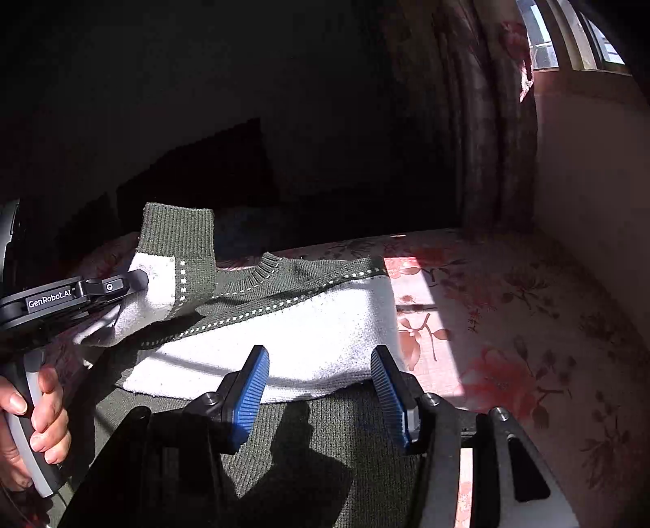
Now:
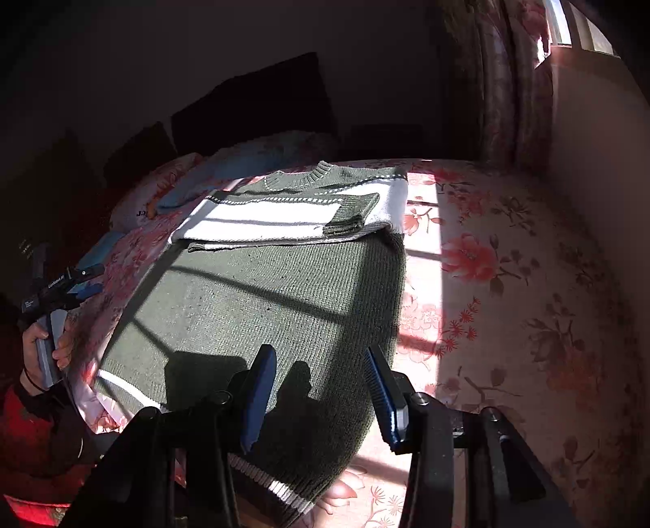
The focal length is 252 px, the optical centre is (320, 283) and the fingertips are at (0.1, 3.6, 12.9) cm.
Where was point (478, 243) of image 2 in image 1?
[506, 359]
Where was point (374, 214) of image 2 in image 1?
[356, 349]
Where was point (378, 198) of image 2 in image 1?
[356, 318]
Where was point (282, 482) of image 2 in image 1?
out of view
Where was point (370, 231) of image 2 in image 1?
[354, 381]
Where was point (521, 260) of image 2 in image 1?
[557, 363]
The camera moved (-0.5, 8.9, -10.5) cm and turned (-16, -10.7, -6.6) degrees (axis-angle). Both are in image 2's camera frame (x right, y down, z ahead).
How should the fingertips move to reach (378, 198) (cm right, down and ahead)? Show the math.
In image 1: (356, 318)
Lens distortion: too large to triangulate
Depth ≈ 31.0 cm
Right of the camera ≈ 7.6 cm
Down from the camera ≈ -11.2 cm
From the fingertips = (right, down, depth) - fingertips = (7.6, -11.2, 31.0) - (0.1, 3.6, 12.9) = (7.5, -14.8, 18.1) cm
Would closing now pinch that exact spot? no
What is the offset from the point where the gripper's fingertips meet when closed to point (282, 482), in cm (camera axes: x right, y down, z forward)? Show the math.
In image 1: out of view, so can't triangulate
Depth ≈ 13.6 cm
Right of the camera ≈ -2.7 cm
Down from the camera ≈ 14.1 cm
From the fingertips = (right, down, depth) - fingertips = (-2.7, 14.1, 13.6) - (0.1, 3.6, 12.9) = (-2.8, 10.5, 0.7) cm
Would closing now pinch that exact spot? no
